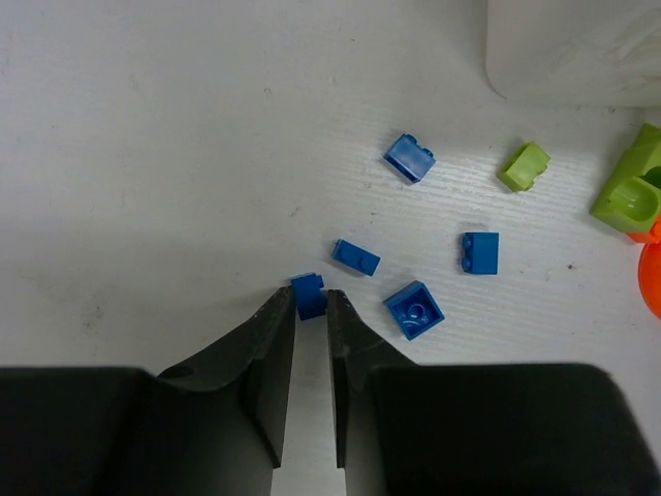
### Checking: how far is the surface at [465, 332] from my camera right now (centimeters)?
15.7 centimeters

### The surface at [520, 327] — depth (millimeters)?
158 millimeters

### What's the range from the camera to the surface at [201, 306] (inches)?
6.0 inches

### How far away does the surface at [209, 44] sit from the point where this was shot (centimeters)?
14.7 centimeters

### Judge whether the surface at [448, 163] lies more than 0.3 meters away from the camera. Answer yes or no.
no

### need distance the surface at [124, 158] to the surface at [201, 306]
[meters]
0.061 meters

